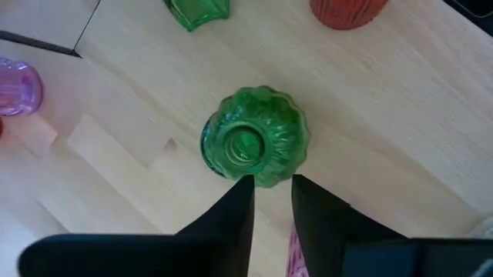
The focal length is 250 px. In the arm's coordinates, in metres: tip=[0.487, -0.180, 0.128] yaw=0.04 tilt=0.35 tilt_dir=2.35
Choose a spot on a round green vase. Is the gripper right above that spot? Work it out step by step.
Round green vase: pixel (256, 148)
Spot straight below the gripper: (279, 171)
Error right in the image ≈ -0.011 m
Error up in the image ≈ 0.013 m
Image right, in the arm's axes = (cos(yaw), sin(yaw)) = (cos(0.04), sin(0.04)) = (0.999, 0.040)
Image up, in the arm's axes = (-sin(yaw), cos(yaw)) = (-0.040, 0.999)
Move = error right × image right + error up × image up = -0.011 × (0.999, 0.040) + 0.013 × (-0.040, 0.999) = (-0.012, 0.013) m
Goal = tip + move = (0.487, -0.180) + (-0.012, 0.013) = (0.475, -0.167) m
Length of the move = √((-0.012)² + 0.013²) = 0.018 m
Lined up (within 0.02 m)? 0.018 < 0.02, so yes
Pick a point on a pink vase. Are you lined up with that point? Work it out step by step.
Pink vase: pixel (15, 87)
Spot straight below the gripper: (279, 171)
Error right in the image ≈ -0.296 m
Error up in the image ≈ 0.065 m
Image right, in the arm's axes = (cos(yaw), sin(yaw)) = (cos(0.04), sin(0.04)) = (0.999, 0.040)
Image up, in the arm's axes = (-sin(yaw), cos(yaw)) = (-0.040, 0.999)
Move = error right × image right + error up × image up = -0.296 × (0.999, 0.040) + 0.065 × (-0.040, 0.999) = (-0.298, 0.053) m
Goal = tip + move = (0.487, -0.180) + (-0.298, 0.053) = (0.189, -0.127) m
Length of the move = √((-0.298)² + 0.053²) = 0.303 m
Lined up (within 0.02 m)? 0.303 ≥ 0.02, so no
